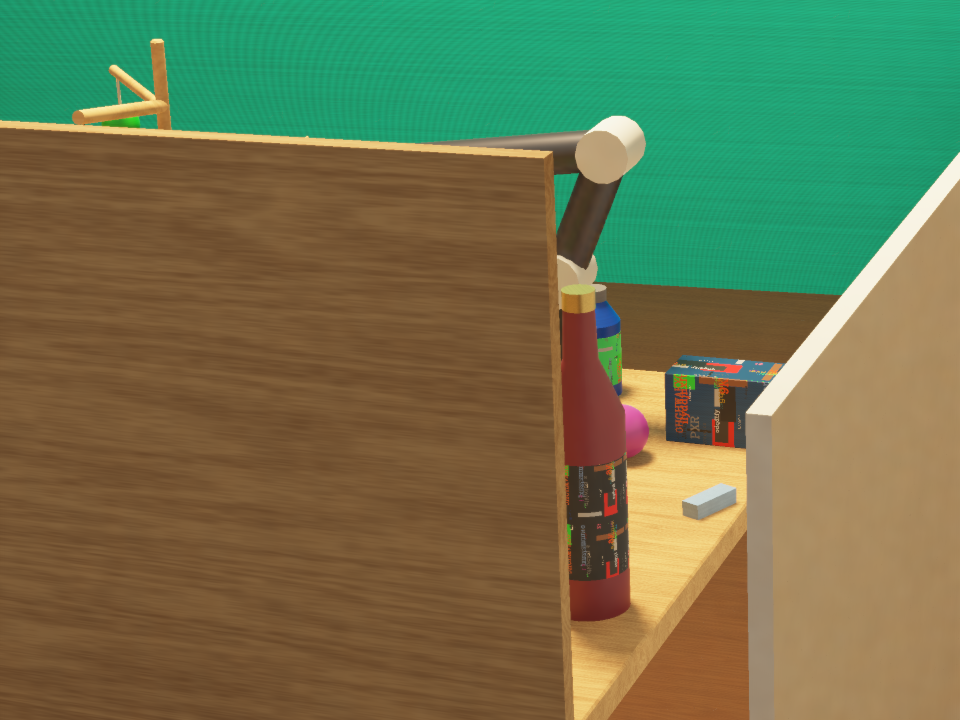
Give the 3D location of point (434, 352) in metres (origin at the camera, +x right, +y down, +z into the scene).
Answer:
(-0.035, -0.006, 2.004)

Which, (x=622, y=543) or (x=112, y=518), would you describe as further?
(x=622, y=543)

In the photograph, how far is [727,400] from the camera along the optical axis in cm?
269.4

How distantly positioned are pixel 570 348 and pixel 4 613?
0.543 meters

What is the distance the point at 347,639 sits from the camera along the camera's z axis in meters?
2.122

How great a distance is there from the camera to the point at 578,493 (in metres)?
2.283

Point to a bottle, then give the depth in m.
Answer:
(593, 468), 2.275 m

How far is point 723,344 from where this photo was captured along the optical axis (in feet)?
17.523

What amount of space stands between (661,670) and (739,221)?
6.206ft

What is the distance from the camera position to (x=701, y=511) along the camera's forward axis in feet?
8.305

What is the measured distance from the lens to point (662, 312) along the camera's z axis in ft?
18.232

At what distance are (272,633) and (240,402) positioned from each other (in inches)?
8.02

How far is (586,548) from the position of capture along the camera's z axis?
229.9 centimetres

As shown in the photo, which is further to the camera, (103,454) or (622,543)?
(622,543)

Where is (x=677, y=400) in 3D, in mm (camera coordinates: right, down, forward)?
(207, 43, 2716)

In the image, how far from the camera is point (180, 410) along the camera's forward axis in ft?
6.921

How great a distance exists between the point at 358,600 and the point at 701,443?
2.324 feet
